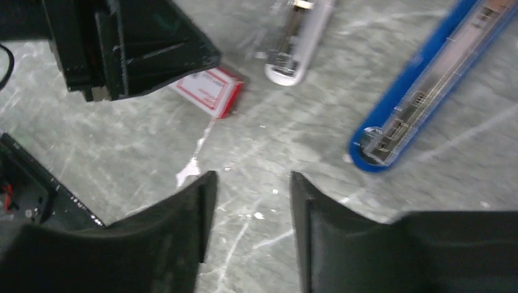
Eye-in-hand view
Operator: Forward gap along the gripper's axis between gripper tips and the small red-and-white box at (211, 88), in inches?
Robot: 4.0
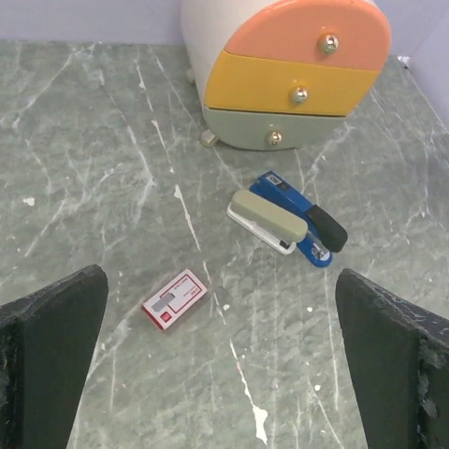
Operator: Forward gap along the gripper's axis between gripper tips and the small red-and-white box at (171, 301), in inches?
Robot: 5.4
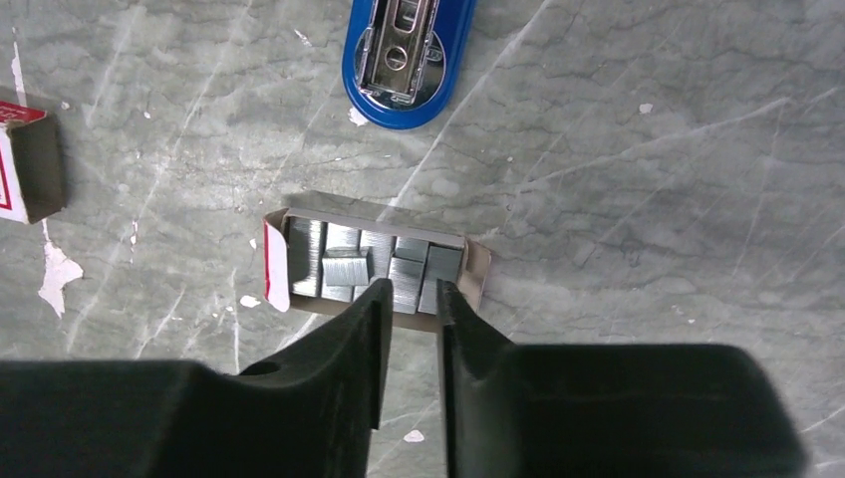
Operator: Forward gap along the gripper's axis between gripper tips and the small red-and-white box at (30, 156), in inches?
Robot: 1.4
